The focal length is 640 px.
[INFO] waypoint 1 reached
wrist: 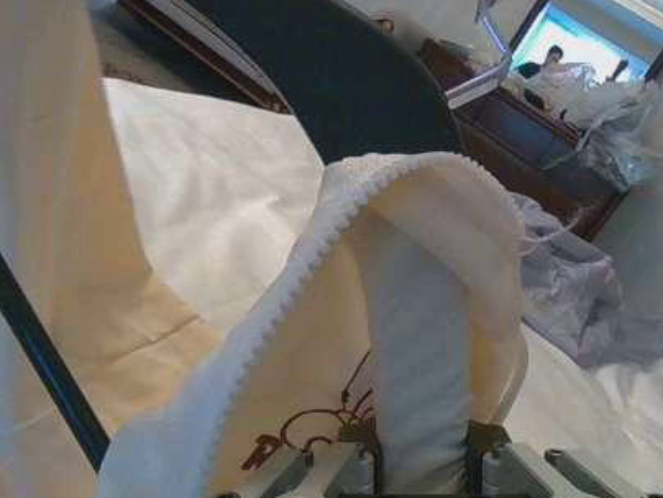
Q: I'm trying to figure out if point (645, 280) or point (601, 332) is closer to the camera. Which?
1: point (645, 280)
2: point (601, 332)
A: 2
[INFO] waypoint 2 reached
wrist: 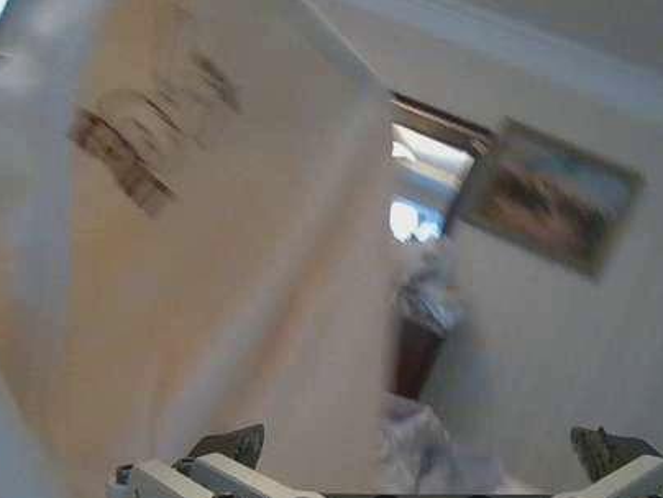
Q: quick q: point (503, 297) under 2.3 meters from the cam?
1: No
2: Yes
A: 1
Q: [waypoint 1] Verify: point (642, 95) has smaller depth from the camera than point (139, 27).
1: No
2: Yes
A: 2
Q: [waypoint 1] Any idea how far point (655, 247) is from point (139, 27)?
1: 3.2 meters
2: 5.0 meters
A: 1
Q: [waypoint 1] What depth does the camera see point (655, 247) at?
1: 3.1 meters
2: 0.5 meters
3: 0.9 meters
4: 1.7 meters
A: 1
